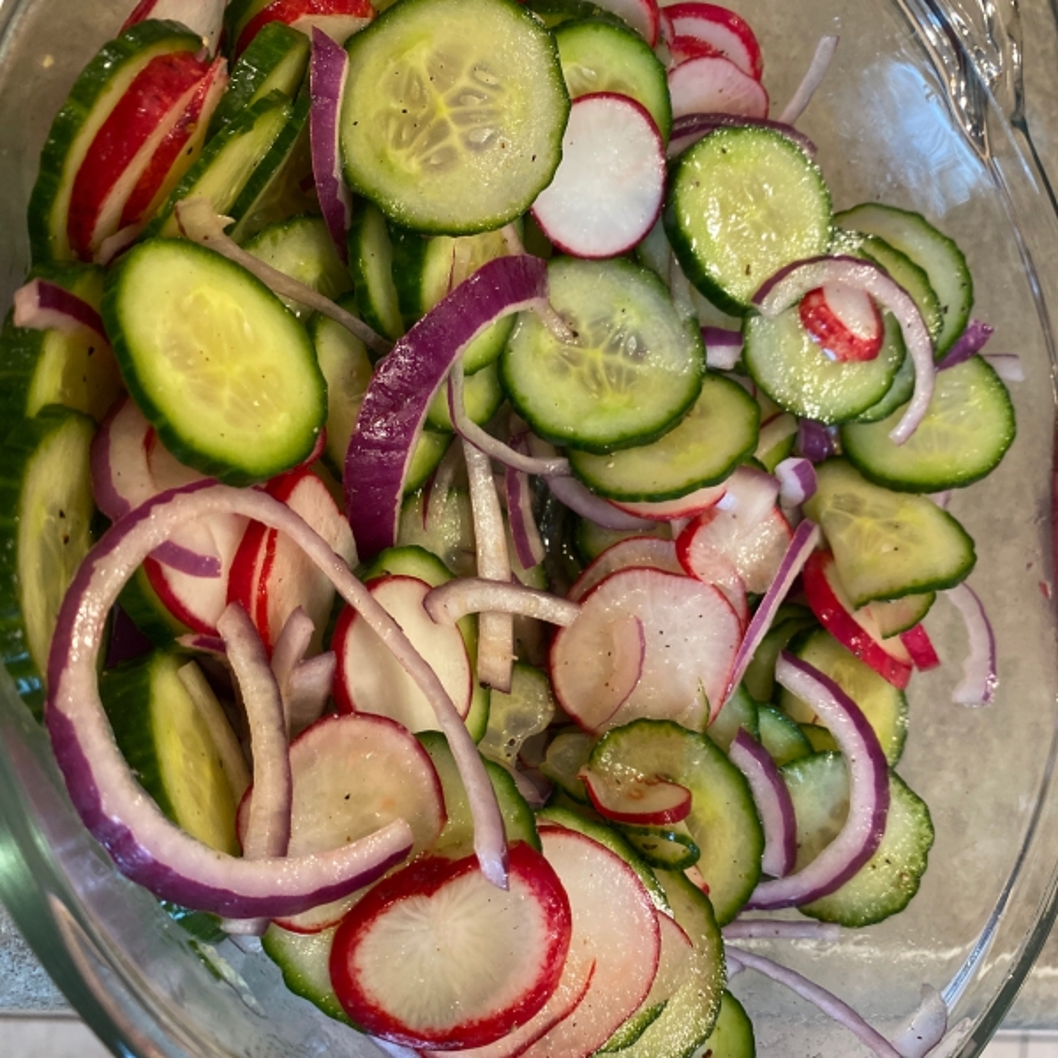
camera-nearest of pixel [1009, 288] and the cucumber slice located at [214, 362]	the cucumber slice located at [214, 362]
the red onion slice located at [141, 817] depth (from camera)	241 millimetres
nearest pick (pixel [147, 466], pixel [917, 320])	pixel [147, 466]
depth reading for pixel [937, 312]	332 millimetres
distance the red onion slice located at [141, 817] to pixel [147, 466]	60 millimetres
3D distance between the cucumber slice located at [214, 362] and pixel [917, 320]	155 millimetres
